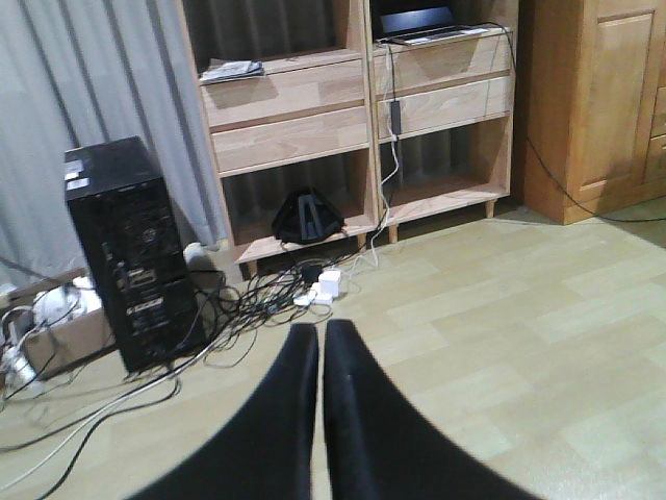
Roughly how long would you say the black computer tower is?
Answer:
It comes to about 2.5 feet.
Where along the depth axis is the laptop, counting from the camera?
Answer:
Its depth is about 6.4 feet.
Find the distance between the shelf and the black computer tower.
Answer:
They're about 2.2 feet apart.
